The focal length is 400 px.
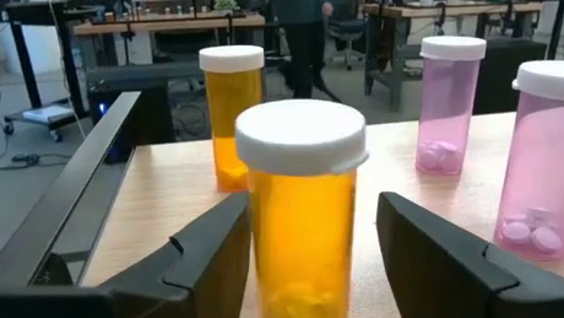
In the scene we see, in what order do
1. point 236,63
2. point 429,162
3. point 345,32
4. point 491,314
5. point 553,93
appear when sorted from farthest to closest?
1. point 345,32
2. point 429,162
3. point 236,63
4. point 553,93
5. point 491,314

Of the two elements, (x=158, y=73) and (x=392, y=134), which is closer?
(x=392, y=134)

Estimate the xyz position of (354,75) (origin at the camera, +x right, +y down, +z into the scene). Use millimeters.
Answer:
(817, -936, 4405)

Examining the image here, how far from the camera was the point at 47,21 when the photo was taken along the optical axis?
2383 millimetres

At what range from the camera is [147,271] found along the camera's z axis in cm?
6.4

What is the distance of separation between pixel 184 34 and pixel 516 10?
2581mm

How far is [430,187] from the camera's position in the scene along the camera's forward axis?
173 mm

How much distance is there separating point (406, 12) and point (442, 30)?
703 millimetres

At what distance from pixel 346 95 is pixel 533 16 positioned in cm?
165.9

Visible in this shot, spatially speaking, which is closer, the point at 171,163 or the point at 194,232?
the point at 194,232

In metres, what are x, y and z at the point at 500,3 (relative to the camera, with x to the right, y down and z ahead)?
(1.727, -1.228, 3.040)

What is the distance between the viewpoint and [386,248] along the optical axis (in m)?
0.10

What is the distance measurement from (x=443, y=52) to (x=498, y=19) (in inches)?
150.70

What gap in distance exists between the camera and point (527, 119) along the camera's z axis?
0.12 m

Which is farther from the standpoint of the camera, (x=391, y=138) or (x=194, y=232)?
(x=391, y=138)

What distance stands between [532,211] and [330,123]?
93mm

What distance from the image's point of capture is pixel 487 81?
9.309ft

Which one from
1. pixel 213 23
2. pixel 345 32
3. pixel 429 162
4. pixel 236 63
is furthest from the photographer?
pixel 345 32

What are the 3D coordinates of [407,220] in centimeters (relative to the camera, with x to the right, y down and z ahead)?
(2.8, 1.3, 8.8)

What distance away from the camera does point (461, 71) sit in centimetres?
16.8

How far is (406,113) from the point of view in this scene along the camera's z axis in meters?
3.17

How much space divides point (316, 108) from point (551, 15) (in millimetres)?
4333

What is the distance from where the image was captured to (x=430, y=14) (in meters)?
2.91
